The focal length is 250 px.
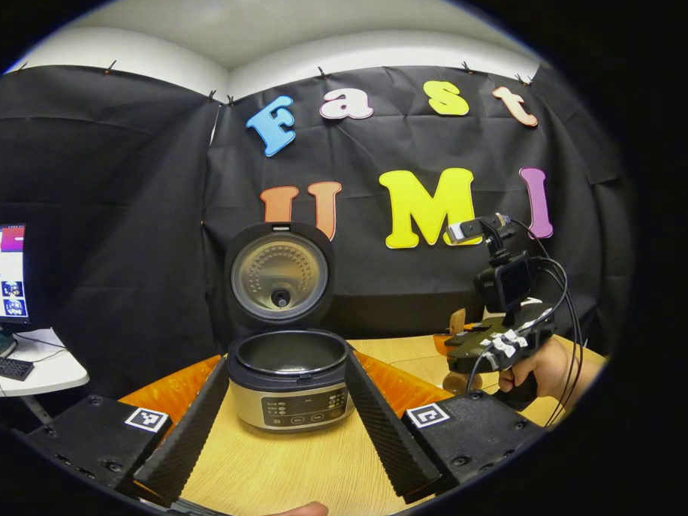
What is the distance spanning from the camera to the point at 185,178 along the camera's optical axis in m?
0.78

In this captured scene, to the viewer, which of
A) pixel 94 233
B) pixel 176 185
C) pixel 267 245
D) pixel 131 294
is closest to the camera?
pixel 267 245

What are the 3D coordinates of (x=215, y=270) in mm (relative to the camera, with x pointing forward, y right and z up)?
(848, -510, -60)

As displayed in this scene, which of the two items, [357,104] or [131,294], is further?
[357,104]

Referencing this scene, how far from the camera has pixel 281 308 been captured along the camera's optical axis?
0.45 m

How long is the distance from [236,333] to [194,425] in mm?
911

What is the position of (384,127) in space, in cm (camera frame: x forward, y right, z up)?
(74.7, 17.9, 53.4)

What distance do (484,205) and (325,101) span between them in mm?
762

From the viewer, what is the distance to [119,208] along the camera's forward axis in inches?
21.43

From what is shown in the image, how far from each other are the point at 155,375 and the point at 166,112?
4.239 ft

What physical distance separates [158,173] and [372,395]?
1040mm

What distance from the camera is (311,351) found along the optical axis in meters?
0.41

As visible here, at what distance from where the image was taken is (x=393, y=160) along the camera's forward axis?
74.0 centimetres

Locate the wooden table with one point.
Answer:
(275, 466)

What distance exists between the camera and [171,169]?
724mm

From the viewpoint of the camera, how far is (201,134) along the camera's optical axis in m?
0.83

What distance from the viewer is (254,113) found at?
87.8 cm
